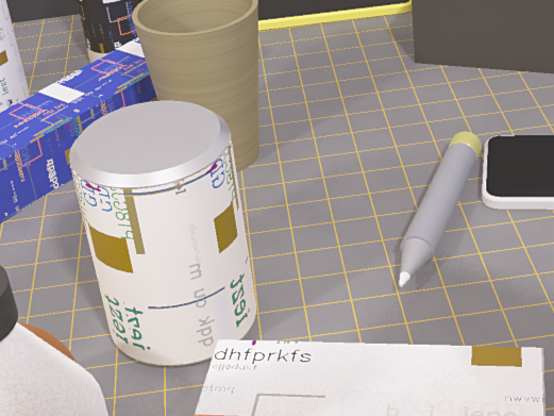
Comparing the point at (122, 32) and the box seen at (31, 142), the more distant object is the point at (122, 32).
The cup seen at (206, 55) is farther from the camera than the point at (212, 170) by 13.6cm.
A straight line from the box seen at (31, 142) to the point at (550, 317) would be 31.6cm long.
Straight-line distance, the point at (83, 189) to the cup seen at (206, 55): 15.9cm.
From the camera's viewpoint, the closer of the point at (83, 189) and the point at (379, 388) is the point at (379, 388).
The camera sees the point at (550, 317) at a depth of 56.4cm.
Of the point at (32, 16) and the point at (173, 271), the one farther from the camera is the point at (32, 16).
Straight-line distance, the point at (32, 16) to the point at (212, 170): 58.0cm.
